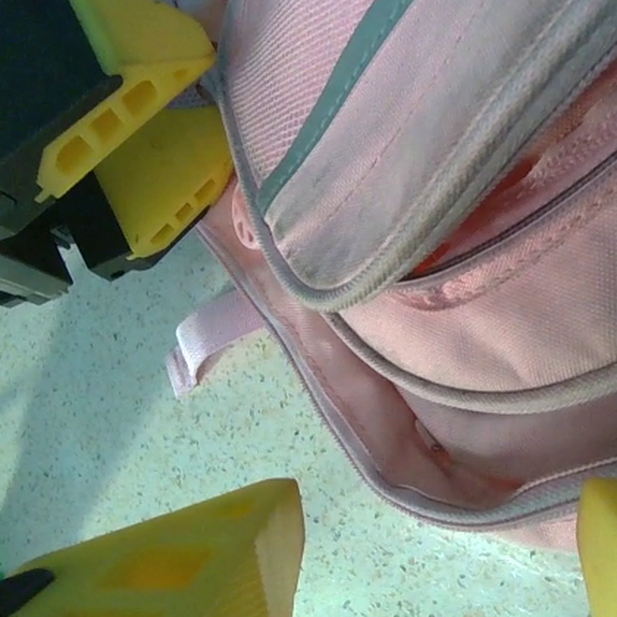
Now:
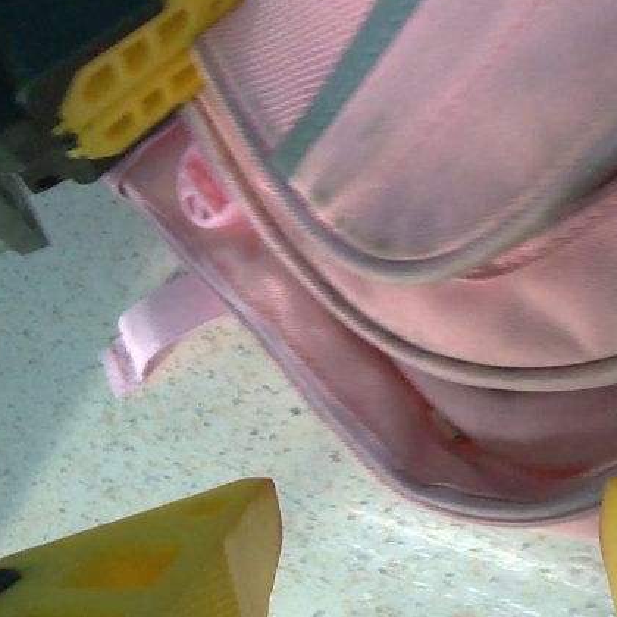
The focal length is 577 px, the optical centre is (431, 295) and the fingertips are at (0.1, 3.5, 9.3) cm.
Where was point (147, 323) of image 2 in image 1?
[198, 333]
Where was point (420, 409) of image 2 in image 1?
[408, 419]
